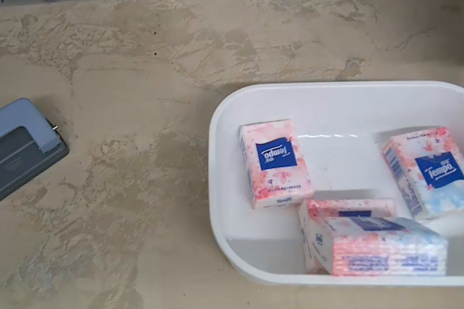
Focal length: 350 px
(1) I'm about to grab the tissue pack located at x=439, y=186. How wide is it, in millimeters? Digits only.
Solution: 58
(2) How far from the camera would you say the tissue pack located at x=439, y=186 is, in millimeters? Digits only.
Solution: 299
(3) Please tell me the depth of the white storage box as seen from the camera. Report lengths in millimeters. Digits only.
Solution: 334
